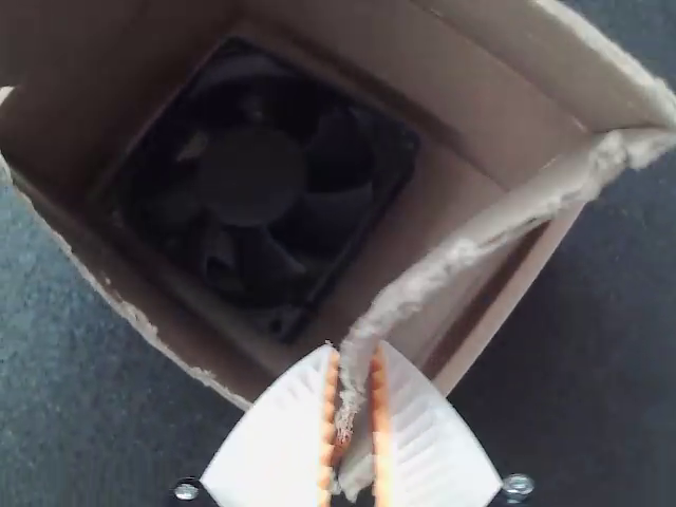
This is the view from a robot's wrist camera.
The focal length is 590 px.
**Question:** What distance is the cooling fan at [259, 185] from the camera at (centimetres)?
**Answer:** 21.7 centimetres.

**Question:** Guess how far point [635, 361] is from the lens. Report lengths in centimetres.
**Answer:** 22.8 centimetres.

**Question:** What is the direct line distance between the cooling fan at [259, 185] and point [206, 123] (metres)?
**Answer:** 0.040 metres.

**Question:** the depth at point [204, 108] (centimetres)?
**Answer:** 22.9 centimetres.

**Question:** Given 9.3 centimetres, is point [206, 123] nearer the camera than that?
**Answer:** No.

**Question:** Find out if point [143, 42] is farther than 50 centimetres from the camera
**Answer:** No.

